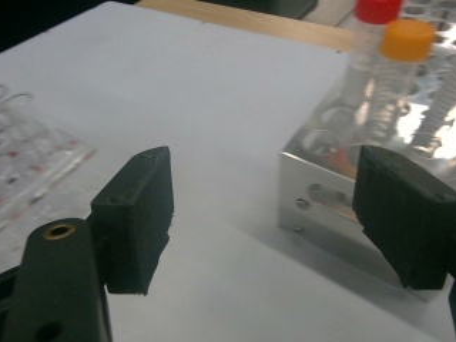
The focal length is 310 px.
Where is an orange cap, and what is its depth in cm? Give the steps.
Position in the image: (409, 37)
Edge pixels: (385, 33), (429, 47)
Apparent size = √((429 - 385)² + (47 - 33)²) = 46 px
Real size ≈ 1.8 cm
Depth = focal length × real size / apparent size = 310 × 1.8 / 46 = 12.1 cm
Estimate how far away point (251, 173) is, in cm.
25.1
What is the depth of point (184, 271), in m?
0.200
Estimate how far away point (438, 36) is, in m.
0.233
